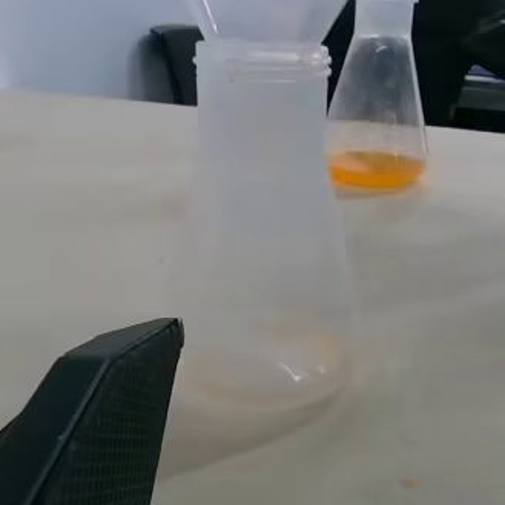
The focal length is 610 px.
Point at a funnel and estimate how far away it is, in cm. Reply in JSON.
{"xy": [234, 5], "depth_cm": 17.2}
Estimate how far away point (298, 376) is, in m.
0.260
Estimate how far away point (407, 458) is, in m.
0.228
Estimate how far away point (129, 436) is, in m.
0.077
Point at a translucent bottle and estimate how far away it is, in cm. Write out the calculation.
Pixel: (367, 165)
Edges: (338, 82), (418, 82)
Span in pixels = 418 - 338 = 80 px
Actual span ~ 6.4 cm
Depth = focal length * actual span / span in pixels = 610 * 6.4 / 80 = 48.8 cm
